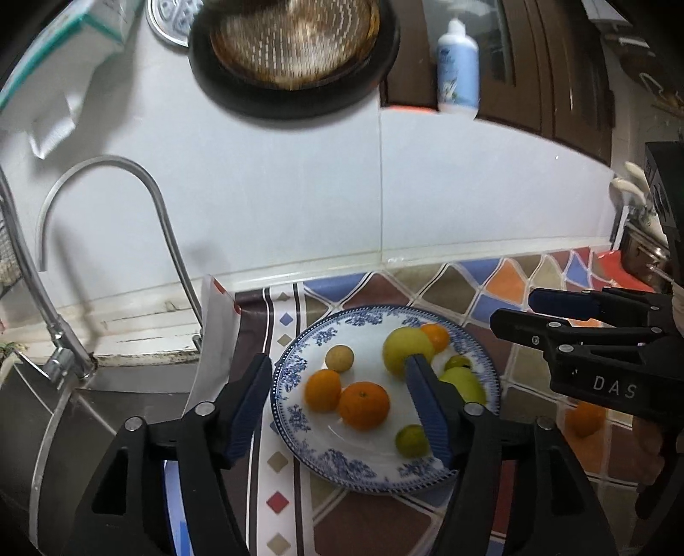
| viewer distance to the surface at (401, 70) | 27 cm |
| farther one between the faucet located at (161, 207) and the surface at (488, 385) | The surface at (488, 385) |
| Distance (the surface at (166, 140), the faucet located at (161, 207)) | 12 cm |
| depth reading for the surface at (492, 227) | 36 cm |
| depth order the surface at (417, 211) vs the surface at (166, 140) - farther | The surface at (417, 211) |
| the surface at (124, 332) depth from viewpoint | 32 cm |
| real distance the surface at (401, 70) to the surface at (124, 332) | 59 cm |
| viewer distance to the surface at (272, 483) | 16 cm |
